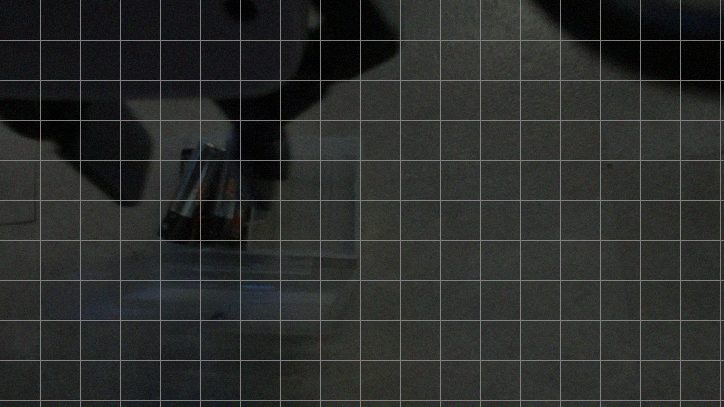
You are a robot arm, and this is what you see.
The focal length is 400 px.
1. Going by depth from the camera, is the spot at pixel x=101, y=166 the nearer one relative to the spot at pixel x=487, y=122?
yes
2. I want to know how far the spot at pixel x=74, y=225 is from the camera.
approx. 22.1 centimeters
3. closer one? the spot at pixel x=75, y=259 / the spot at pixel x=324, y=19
the spot at pixel x=324, y=19
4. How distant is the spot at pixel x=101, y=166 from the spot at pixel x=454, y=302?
approx. 15.6 centimeters
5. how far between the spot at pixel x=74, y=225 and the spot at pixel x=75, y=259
approx. 1.9 centimeters
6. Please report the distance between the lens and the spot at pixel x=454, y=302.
approx. 19.4 centimeters
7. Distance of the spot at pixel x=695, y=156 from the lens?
approx. 18.9 centimeters
